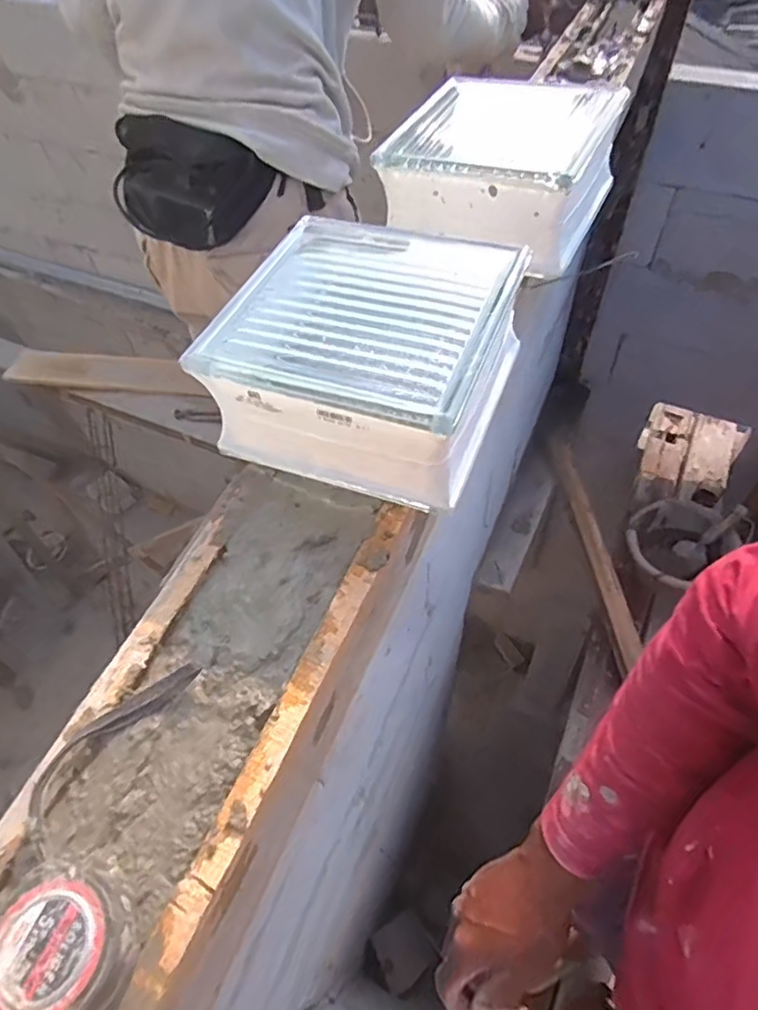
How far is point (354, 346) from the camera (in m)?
0.391
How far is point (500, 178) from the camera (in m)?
0.543
